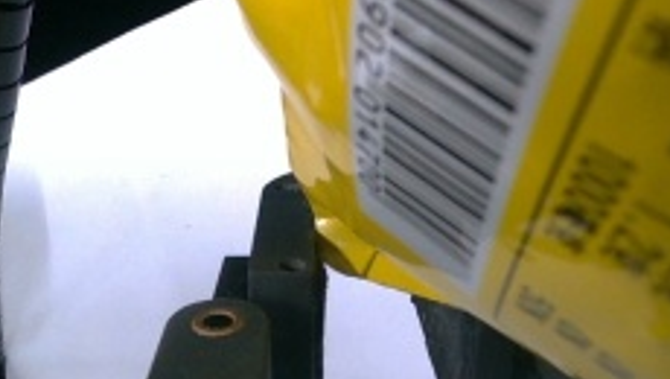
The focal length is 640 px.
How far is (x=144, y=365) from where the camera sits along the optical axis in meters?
0.237

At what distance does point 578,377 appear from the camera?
6.6 cm

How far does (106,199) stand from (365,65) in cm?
26.0

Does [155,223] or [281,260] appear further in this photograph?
[155,223]

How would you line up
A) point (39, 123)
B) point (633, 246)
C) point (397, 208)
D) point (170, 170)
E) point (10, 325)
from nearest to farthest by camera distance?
point (633, 246) < point (397, 208) < point (10, 325) < point (170, 170) < point (39, 123)

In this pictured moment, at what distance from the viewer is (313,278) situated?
8.5cm

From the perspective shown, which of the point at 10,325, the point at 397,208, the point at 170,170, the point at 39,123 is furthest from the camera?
the point at 39,123

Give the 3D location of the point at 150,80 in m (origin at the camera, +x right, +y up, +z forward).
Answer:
(-0.107, 0.063, 0.364)

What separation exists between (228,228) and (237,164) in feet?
0.125

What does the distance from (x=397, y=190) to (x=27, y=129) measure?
1.116 feet

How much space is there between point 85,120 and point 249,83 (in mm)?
98

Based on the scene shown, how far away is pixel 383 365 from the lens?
0.699 ft

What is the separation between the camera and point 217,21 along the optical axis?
38.6 cm

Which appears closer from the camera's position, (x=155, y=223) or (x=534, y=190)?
(x=534, y=190)

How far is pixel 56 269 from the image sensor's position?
283 mm

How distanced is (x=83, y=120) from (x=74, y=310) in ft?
0.430

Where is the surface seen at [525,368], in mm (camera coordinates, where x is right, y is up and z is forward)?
(24, -22, 79)

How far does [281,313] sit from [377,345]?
0.142 m

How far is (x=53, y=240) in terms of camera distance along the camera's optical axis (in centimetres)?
29.5

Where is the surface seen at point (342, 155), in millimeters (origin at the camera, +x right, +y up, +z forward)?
(1, 5, 88)

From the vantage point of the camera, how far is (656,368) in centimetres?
6.6

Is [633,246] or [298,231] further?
[298,231]

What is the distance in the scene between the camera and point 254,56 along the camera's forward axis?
35.1 cm
